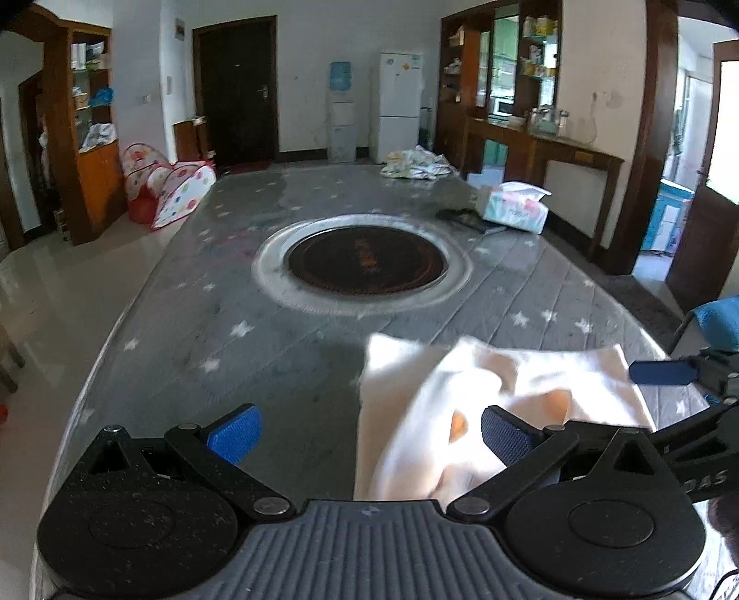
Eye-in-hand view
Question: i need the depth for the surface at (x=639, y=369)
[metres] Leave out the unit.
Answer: 0.20

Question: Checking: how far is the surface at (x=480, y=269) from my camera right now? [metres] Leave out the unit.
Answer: 0.47

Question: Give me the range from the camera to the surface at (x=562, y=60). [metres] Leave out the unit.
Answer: 1.68

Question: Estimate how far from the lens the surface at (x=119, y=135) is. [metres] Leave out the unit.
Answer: 2.42

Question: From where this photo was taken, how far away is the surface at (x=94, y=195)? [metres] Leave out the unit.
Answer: 2.23

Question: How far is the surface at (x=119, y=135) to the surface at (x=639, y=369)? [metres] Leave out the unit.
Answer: 4.12

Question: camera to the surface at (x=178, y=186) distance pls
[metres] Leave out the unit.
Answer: 2.30

